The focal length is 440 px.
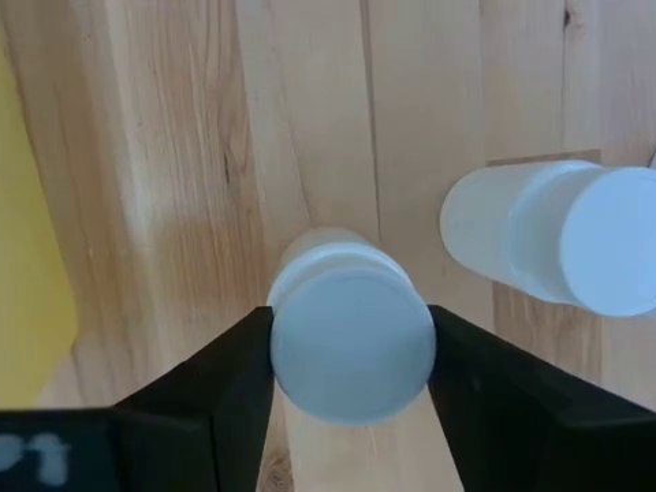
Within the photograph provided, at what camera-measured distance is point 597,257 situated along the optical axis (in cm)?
10.4

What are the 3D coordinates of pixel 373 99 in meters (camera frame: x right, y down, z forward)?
(0.017, -0.054, 0.163)

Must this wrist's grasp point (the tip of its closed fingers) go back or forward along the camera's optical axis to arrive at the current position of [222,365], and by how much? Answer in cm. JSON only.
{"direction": "back", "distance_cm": 3.7}

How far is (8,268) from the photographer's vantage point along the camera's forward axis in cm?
12.2

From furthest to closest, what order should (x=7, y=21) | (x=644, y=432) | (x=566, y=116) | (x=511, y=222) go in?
(x=566, y=116), (x=7, y=21), (x=511, y=222), (x=644, y=432)

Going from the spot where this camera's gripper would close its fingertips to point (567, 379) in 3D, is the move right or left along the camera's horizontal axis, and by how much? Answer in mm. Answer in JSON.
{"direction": "right", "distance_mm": 30}

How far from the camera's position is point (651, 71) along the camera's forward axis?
0.570 ft

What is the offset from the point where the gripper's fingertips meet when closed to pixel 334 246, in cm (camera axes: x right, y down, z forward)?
(-0.5, -2.0, 0.2)

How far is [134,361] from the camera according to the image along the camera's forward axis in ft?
0.544

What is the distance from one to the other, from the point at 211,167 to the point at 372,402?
10.4 cm

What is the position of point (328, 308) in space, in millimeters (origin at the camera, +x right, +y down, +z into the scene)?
(0, 13, 93)

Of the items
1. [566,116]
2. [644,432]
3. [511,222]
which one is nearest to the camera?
[644,432]

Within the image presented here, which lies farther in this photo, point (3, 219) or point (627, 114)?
point (627, 114)

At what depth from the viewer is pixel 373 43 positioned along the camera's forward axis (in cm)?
16.0

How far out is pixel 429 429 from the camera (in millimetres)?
184

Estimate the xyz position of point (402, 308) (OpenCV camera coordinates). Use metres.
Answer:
(0.016, 0.013, 0.094)

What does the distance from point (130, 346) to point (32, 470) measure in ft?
0.457

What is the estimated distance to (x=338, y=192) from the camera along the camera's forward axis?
16.6 centimetres

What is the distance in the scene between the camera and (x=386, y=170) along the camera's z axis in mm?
167

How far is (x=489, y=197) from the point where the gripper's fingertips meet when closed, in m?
0.063

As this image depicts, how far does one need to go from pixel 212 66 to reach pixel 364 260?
0.098 m

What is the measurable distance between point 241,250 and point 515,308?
112mm

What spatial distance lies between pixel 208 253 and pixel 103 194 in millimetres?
43

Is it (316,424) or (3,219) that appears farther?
(316,424)

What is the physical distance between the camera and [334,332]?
0.093m

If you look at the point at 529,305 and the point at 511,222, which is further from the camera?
the point at 529,305

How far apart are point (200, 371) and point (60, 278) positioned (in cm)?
11.1
